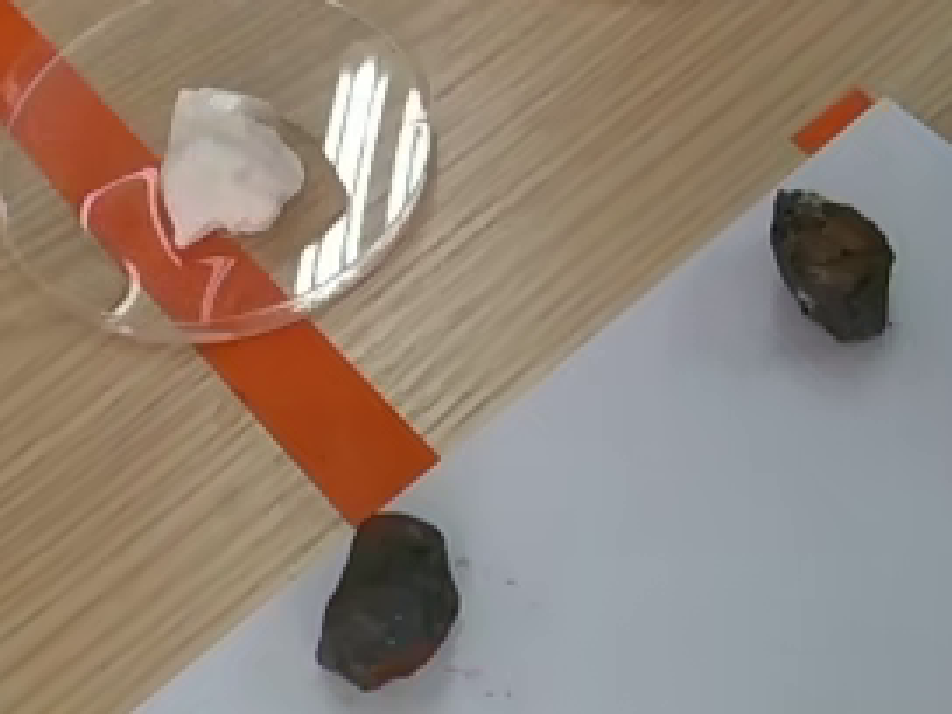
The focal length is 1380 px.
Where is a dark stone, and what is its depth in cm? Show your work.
Pixel: (393, 600)
Edges: (360, 687), (427, 525)
Size in the image = sqrt((427 - 360)^2 + (687 - 525)^2) = 175 px
Physical size ≈ 2.7 cm
Depth = focal length * physical size / size in the image = 1380 * 2.7 / 175 = 21.3 cm
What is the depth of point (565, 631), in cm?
22.6
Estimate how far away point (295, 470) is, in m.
0.246
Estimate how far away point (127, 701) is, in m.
0.228
